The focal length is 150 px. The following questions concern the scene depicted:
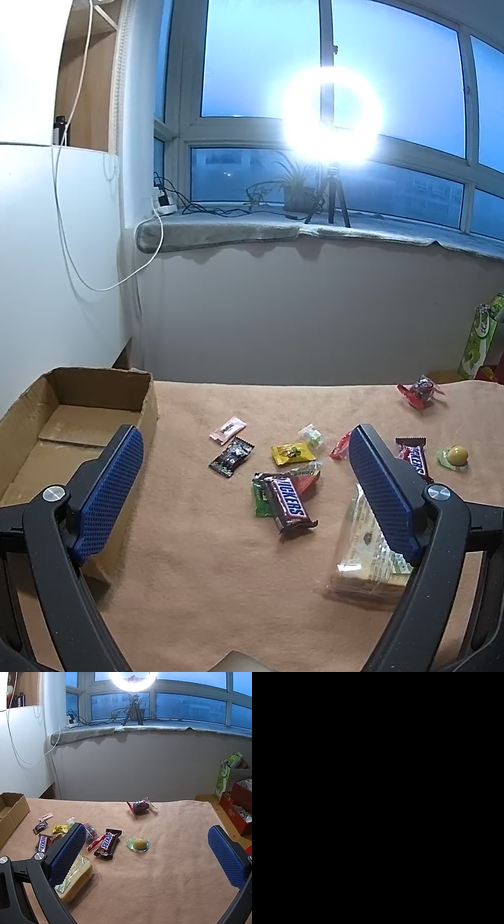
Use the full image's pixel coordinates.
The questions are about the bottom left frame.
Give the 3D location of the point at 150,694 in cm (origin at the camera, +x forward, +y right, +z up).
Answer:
(120.4, 21.4, 102.2)

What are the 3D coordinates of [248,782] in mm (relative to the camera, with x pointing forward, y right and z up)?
(634, 700, 73)

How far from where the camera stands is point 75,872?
231 mm

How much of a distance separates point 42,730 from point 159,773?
0.783 meters

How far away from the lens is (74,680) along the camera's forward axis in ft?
3.534

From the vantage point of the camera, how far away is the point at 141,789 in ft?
2.990

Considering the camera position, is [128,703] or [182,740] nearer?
[182,740]

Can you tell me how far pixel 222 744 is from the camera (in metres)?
0.700

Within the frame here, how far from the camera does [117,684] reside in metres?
0.655

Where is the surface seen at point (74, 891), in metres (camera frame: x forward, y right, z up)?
(0.213, -0.096, -0.167)

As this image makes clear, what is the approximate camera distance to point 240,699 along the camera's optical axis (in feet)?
3.330

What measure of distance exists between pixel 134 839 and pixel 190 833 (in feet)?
0.459

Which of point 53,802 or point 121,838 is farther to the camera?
point 53,802

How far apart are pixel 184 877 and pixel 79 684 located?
1706mm

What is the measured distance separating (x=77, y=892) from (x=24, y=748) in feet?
2.386

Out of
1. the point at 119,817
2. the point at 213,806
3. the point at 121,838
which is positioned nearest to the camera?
the point at 121,838

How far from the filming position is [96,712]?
136.2cm

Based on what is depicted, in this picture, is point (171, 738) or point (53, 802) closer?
point (53, 802)

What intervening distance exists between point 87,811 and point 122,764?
471 millimetres

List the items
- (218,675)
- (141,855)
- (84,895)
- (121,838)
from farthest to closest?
1. (218,675)
2. (121,838)
3. (141,855)
4. (84,895)

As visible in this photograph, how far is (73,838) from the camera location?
94 mm

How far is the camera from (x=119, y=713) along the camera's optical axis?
3.756 feet

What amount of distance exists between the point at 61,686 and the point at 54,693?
121 millimetres
